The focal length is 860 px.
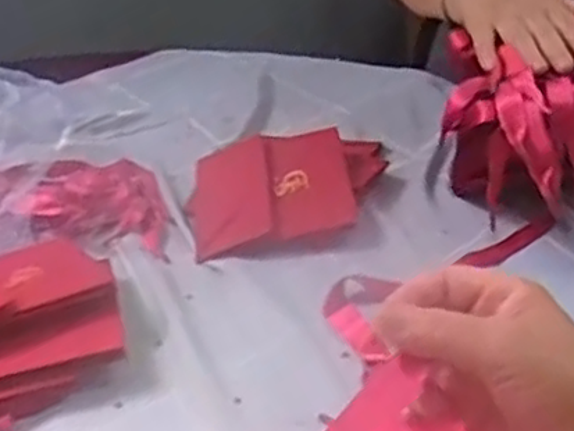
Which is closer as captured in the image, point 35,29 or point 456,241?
point 456,241

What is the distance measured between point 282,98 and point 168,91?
0.584 ft

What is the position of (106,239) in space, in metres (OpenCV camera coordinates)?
(-0.159, 0.021, 0.779)

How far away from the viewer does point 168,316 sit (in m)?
0.665

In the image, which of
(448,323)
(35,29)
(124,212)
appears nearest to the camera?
(448,323)

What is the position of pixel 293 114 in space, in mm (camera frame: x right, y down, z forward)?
(8, -117, 992)

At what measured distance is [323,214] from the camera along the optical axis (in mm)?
735

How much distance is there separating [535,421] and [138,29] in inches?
48.89

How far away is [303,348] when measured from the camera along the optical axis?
24.04 inches

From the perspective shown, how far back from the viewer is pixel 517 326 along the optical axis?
0.362 metres

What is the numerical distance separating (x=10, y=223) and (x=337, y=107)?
1.279 feet

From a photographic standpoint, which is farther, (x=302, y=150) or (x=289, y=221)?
(x=302, y=150)

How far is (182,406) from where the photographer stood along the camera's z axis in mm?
579

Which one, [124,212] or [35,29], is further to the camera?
[35,29]

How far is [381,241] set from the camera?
0.742 meters

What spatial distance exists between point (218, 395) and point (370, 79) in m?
0.563

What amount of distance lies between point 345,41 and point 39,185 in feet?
2.001

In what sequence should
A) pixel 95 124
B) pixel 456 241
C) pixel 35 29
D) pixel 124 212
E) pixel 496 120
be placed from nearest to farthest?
pixel 496 120 < pixel 456 241 < pixel 124 212 < pixel 95 124 < pixel 35 29

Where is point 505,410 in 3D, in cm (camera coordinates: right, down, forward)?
(9.2, 8.2, 36.3)

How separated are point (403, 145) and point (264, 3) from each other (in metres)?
0.563

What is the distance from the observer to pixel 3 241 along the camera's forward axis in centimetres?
75.5

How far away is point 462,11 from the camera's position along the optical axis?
782mm

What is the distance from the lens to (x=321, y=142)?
824 millimetres
